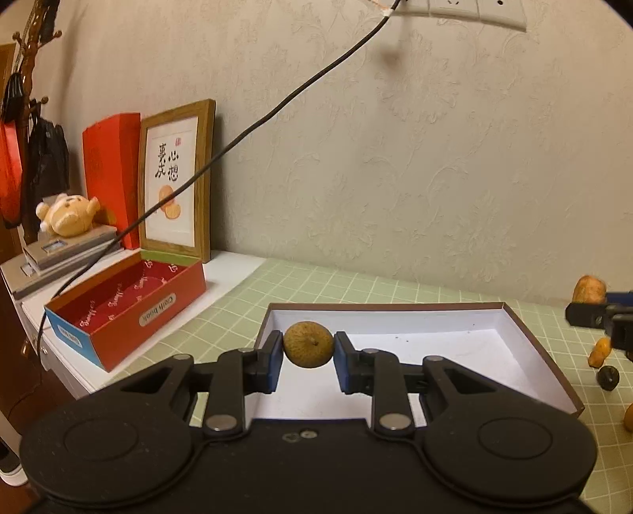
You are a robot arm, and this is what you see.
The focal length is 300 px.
[INFO] the spot at pixel (225, 312) depth: 17 inches
[INFO] sensor-to-open box seen at (530, 336) distance: 11 inches
[INFO] distance from the spot at pixel (493, 53) to the open box seen at (530, 336): 17 inches
[INFO] the spot at pixel (493, 53) z distance from camera: 12 inches
[INFO] the spot at pixel (386, 216) to the spot at pixel (395, 175) straight line: 3 inches
[INFO] proximity winner the spot at pixel (386, 216) vs the spot at pixel (272, 305): the spot at pixel (272, 305)
